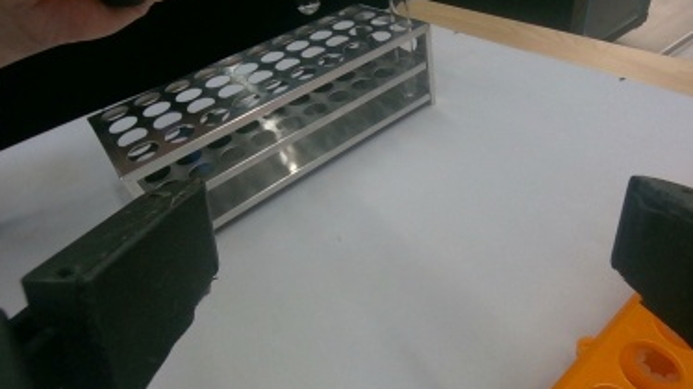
How long is the metal tube rack at x=239, y=126, as best you can tell (mm)? No need to be exact. Use a full sentence.
The longest side of the metal tube rack at x=239, y=126 is approximately 242 mm.
Depth to the metal tube rack at x=239, y=126, please. Report lengths in mm. No need to be exact. Use a full sentence.
The distance from the camera to the metal tube rack at x=239, y=126 is 258 mm.
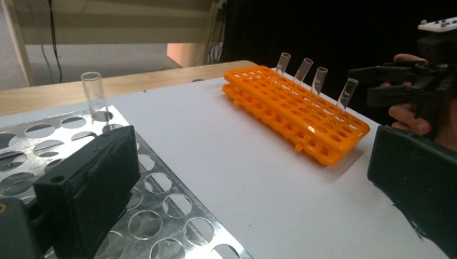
How long is the test tube at x=91, y=78, as best you can tell (mm)? No need to be exact. Use a full sentence.
The longest side of the test tube at x=91, y=78 is approximately 43 mm.
Depth to the test tube at x=91, y=78, please. Report lengths in mm. No need to be exact. Use a full sentence.
The distance from the camera to the test tube at x=91, y=78 is 190 mm.
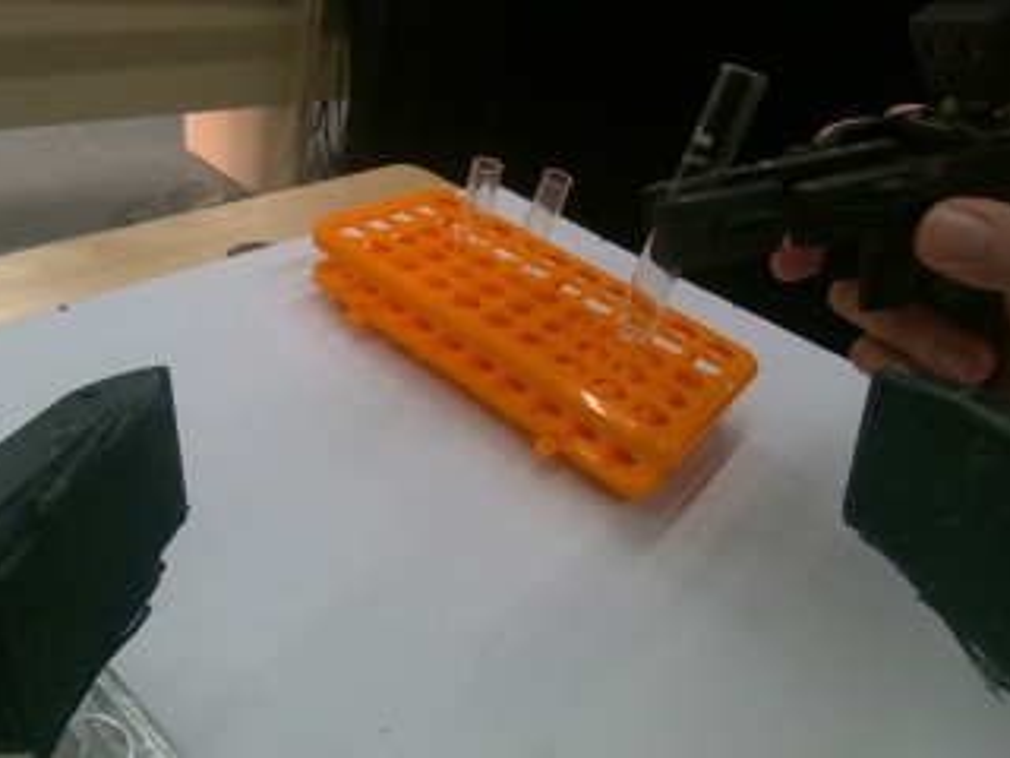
How long is the orange rack at x=493, y=307, as best you can tell (mm)? No need to be exact. Use a full sentence.
The longest side of the orange rack at x=493, y=307 is approximately 242 mm.
Depth to the orange rack at x=493, y=307, please. Report lengths in mm. No need to be exact. Use a full sentence.
The distance from the camera to the orange rack at x=493, y=307 is 365 mm.
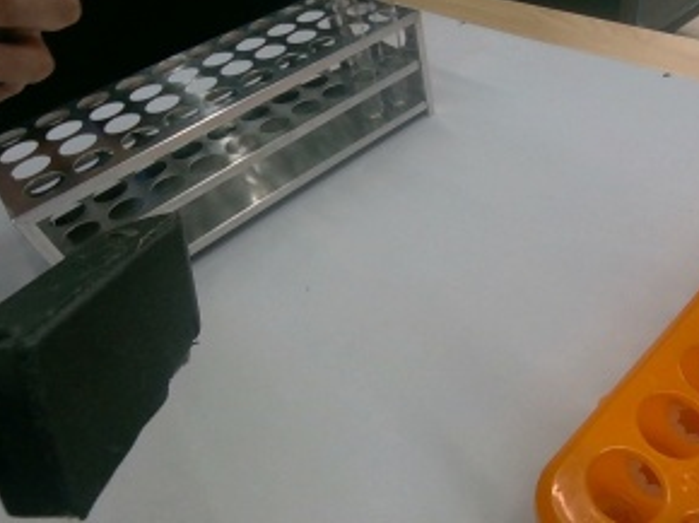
Depth to the orange rack at x=692, y=451, please. Report lengths in mm. No need to be exact. Use a full sentence.
The distance from the camera to the orange rack at x=692, y=451 is 136 mm.
